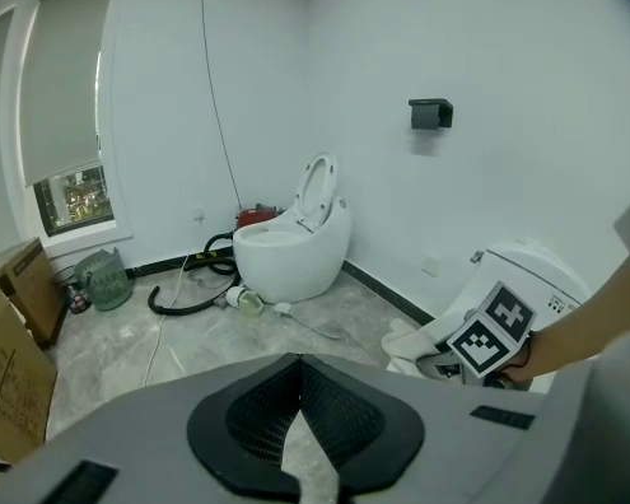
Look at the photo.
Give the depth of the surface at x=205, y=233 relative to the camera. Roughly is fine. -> 1424 mm
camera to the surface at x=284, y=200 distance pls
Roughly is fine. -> 1693 mm
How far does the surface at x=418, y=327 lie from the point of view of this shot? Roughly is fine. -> 1013 mm
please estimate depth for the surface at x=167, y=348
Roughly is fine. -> 717 mm
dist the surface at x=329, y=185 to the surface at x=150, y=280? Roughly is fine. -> 1465 mm
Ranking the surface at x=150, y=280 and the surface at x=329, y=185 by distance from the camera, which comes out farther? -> The surface at x=150, y=280
